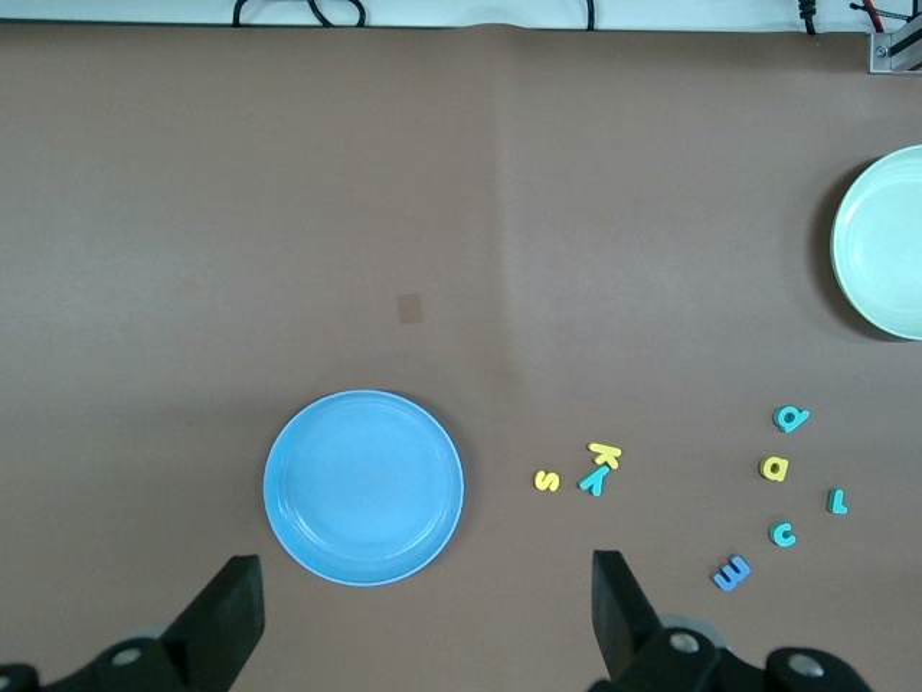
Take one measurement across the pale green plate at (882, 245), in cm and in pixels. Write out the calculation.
Real span ≈ 16.8 cm
Endpoints: (875, 160), (875, 326)
Span in the image = 326 - 160 = 166 px
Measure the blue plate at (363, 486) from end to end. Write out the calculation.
Real span ≈ 20.1 cm
Endpoints: (262, 488), (464, 488)
Span in the image = 464 - 262 = 202 px
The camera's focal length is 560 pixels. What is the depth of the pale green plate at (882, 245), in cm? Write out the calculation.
Depth = focal length * real span / span in the image = 560 * 16.8 / 166 = 56.7 cm
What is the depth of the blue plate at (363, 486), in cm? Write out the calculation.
Depth = focal length * real span / span in the image = 560 * 20.1 / 202 = 55.7 cm
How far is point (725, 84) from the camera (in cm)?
57.5
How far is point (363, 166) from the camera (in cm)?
56.6
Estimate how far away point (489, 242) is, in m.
0.573
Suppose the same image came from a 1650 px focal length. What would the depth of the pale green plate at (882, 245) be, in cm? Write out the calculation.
Depth = focal length * real span / span in the image = 1650 * 16.8 / 166 = 167.0 cm
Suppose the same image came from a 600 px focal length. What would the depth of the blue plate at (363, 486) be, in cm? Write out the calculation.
Depth = focal length * real span / span in the image = 600 * 20.1 / 202 = 59.7 cm
